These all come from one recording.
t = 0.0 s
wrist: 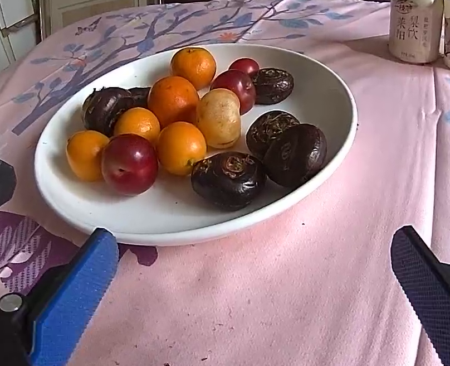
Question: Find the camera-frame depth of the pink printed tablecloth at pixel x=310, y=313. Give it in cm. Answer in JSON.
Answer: {"estimate_cm": 16.5}

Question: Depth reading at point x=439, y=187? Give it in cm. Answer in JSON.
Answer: {"estimate_cm": 20.2}

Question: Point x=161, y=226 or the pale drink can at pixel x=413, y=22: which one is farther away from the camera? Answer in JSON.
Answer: {"estimate": "pale drink can at pixel x=413, y=22"}

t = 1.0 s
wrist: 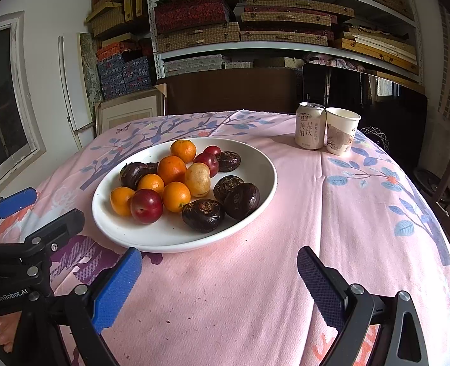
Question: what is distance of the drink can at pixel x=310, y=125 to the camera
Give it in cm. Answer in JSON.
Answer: {"estimate_cm": 34.3}

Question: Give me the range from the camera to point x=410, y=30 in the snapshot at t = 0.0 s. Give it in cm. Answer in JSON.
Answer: {"estimate_cm": 30.7}

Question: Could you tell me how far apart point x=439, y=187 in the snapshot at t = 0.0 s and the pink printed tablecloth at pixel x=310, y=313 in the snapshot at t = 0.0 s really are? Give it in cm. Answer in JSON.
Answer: {"estimate_cm": 12.5}

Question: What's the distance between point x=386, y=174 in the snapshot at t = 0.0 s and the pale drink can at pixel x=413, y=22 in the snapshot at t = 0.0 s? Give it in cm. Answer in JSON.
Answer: {"estimate_cm": 20.4}

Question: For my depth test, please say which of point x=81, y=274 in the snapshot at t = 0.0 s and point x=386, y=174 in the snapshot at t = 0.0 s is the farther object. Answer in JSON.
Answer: {"estimate": "point x=386, y=174 in the snapshot at t = 0.0 s"}

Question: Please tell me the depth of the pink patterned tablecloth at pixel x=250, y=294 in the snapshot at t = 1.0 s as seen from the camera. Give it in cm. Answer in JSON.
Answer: {"estimate_cm": 14.9}

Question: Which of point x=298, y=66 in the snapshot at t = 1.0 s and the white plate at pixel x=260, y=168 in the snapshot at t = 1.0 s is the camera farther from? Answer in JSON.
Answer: {"estimate": "point x=298, y=66 in the snapshot at t = 1.0 s"}

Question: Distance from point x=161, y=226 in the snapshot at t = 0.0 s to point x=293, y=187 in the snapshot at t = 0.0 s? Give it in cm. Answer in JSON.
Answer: {"estimate_cm": 8.4}

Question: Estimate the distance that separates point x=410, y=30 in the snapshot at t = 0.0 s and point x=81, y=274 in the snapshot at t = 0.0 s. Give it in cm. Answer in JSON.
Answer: {"estimate_cm": 37.8}

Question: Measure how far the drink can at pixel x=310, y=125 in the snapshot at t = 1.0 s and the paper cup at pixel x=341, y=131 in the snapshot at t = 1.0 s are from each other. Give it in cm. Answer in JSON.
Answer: {"estimate_cm": 6.4}

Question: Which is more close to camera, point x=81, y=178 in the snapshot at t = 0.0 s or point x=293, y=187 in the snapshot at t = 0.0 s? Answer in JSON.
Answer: {"estimate": "point x=293, y=187 in the snapshot at t = 0.0 s"}

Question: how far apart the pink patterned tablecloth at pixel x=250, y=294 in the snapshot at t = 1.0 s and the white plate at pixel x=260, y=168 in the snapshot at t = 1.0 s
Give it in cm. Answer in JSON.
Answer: {"estimate_cm": 17.7}

